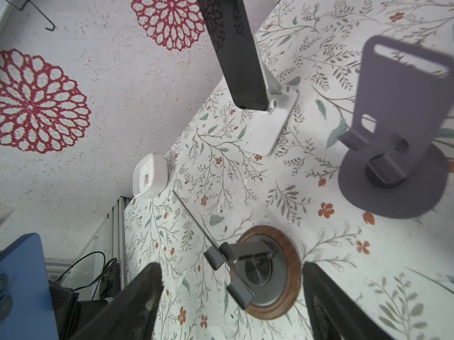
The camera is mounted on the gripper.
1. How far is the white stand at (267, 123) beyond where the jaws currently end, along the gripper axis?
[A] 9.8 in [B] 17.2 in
A
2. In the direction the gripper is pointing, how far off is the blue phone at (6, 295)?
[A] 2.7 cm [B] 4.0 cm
A
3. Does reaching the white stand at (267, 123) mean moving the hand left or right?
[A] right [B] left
A
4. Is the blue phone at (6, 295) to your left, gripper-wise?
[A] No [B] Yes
B
